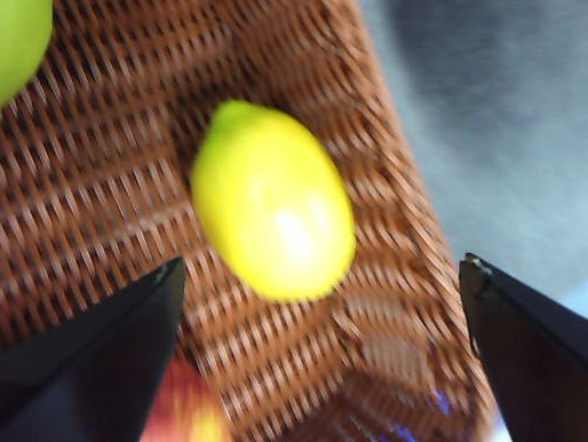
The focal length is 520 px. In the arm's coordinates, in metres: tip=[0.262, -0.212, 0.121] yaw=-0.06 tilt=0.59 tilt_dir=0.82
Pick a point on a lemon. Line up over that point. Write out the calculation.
Lemon: at (272, 203)
Where the gripper would land: (264, 256)
Error right in the picture ≈ 0.001 m
Error up in the picture ≈ 0.019 m
Picture right, in the arm's axes = (cos(yaw), sin(yaw)) = (cos(-0.06), sin(-0.06)) = (0.998, -0.060)
Picture up, in the arm's axes = (-sin(yaw), cos(yaw)) = (0.060, 0.998)
Move = error right × picture right + error up × picture up = 0.001 × (0.998, -0.060) + 0.019 × (0.060, 0.998) = (0.002, 0.019) m
Goal = tip + move = (0.262, -0.212) + (0.002, 0.019) = (0.264, -0.193) m
Distance to move = √(0.002² + 0.019²) = 0.019 m
Lined up before the move (within 0.02 m)? 0.019 < 0.02, so yes
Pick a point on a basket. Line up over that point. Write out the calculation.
Basket: at (122, 121)
Where the gripper would land: (264, 256)
Error right in the picture ≈ -0.046 m
Error up in the picture ≈ 0.052 m
Picture right, in the arm's axes = (cos(yaw), sin(yaw)) = (cos(-0.06), sin(-0.06)) = (0.998, -0.060)
Picture up, in the arm's axes = (-sin(yaw), cos(yaw)) = (0.060, 0.998)
Move = error right × picture right + error up × picture up = -0.046 × (0.998, -0.060) + 0.052 × (0.060, 0.998) = (-0.043, 0.055) m
Goal = tip + move = (0.262, -0.212) + (-0.043, 0.055) = (0.219, -0.157) m
Distance to move = √((-0.043)² + 0.055²) = 0.070 m
Lined up before the move (within 0.02 m)? 0.070 ≥ 0.02, so no
